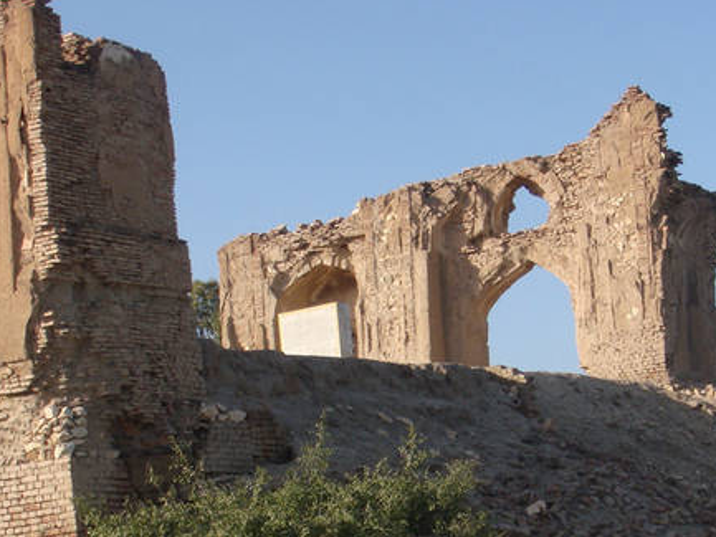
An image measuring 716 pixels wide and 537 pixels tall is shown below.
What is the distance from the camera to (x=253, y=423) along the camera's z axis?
12.8 meters

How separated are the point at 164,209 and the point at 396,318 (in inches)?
492

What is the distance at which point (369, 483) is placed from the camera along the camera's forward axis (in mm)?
10445

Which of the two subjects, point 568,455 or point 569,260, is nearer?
point 568,455

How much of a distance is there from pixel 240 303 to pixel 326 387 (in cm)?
1164

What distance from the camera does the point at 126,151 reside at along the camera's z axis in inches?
499

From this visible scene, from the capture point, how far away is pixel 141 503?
1064 centimetres

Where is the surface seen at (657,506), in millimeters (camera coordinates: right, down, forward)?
(2785, 2215, 14354)

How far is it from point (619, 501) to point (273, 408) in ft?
10.7

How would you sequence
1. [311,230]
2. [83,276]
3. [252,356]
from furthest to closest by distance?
[311,230]
[252,356]
[83,276]

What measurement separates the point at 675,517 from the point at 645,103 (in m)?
9.64

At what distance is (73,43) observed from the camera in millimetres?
12699

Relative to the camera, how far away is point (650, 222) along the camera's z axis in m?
22.2

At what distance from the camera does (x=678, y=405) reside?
67.2 feet

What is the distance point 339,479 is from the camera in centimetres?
1231

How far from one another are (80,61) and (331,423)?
4.01 metres

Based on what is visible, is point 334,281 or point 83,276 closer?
point 83,276

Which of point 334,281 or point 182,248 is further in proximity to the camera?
point 334,281

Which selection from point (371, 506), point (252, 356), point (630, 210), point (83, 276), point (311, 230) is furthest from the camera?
point (311, 230)

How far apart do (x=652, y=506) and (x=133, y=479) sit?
5171 millimetres

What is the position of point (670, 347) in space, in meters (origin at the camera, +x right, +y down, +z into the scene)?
(4.43, 1.12, 21.84)

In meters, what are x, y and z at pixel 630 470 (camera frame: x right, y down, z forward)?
(2.77, 2.04, 15.63)

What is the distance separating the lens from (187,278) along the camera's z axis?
1275cm
